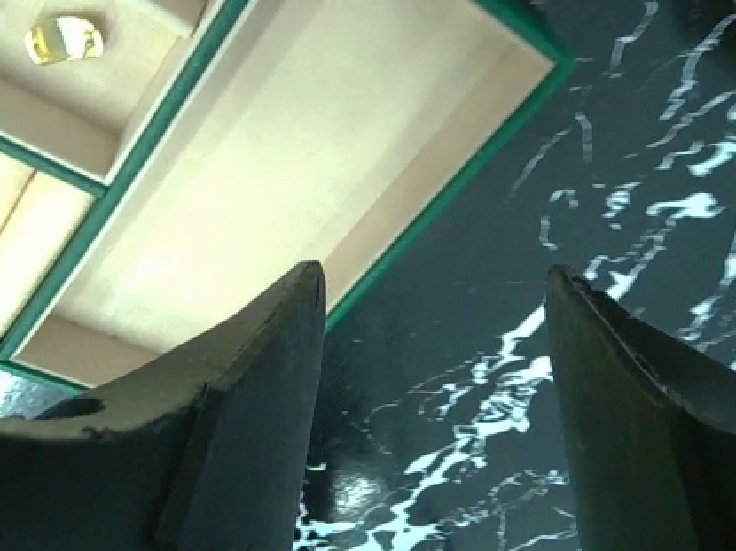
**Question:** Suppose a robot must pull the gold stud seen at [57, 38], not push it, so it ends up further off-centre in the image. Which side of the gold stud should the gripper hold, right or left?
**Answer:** left

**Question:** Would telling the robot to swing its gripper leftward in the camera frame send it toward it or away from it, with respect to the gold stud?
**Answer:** toward it

